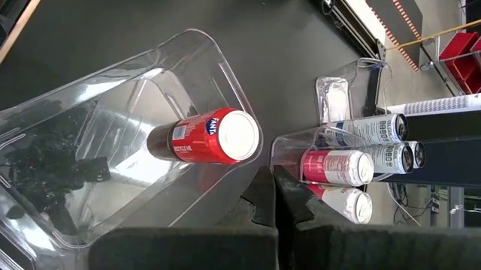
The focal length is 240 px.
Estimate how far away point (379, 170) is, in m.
0.485
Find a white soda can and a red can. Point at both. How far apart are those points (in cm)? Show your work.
White soda can: at (381, 128), depth: about 45.7 cm
Red can: at (214, 137), depth: about 25.5 cm
Difference across the image: about 29.0 cm
Depth difference = 45.7 - 25.5 = 20.2 cm
Distance = sqrt(difference across the image^2 + depth difference^2) = sqrt(29.0^2 + 20.2^2) = 35.3 cm
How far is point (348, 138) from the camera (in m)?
0.512
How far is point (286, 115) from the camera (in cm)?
50.1
